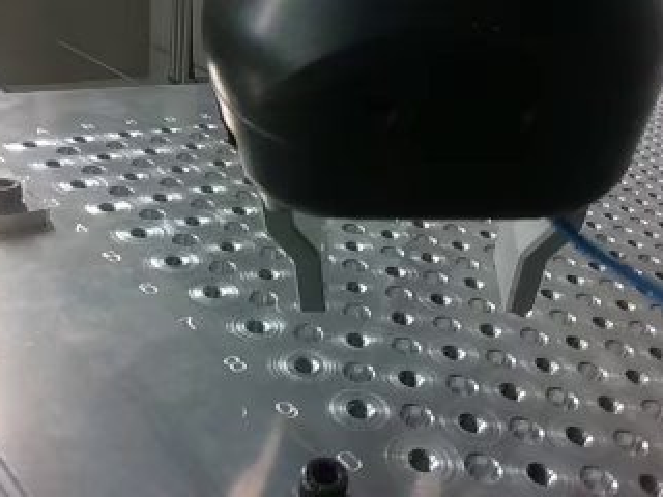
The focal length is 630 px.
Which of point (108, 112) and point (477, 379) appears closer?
point (477, 379)

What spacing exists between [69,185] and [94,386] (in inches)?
4.24

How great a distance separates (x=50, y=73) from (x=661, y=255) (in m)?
2.54

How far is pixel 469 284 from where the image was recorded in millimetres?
221

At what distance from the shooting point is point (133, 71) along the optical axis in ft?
8.57

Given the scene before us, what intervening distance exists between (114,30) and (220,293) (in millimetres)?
2580

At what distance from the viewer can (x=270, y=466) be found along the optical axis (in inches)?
5.21

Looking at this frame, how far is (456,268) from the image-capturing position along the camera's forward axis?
8.84 inches

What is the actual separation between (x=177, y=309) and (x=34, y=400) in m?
0.05

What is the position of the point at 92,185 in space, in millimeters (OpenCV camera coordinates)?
(-86, -23, 233)

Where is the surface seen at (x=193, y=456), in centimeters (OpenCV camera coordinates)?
(-2.9, 4.3, 13.2)

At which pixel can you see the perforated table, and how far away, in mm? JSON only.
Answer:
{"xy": [79, 342], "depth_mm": 158}

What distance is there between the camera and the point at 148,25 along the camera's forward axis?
256.9 cm

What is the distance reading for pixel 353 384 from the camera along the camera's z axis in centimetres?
16.0

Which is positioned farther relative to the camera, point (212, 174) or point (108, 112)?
point (108, 112)

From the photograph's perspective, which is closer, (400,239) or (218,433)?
(218,433)

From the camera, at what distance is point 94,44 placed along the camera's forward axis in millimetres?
2470

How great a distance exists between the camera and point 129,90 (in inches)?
13.30
